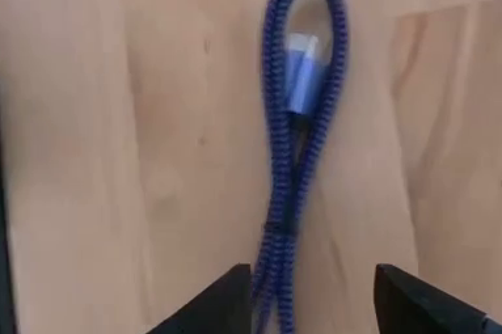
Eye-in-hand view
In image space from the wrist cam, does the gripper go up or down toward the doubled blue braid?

up

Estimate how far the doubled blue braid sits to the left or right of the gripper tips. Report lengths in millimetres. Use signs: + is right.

-6

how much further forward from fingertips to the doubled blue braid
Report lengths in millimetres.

40

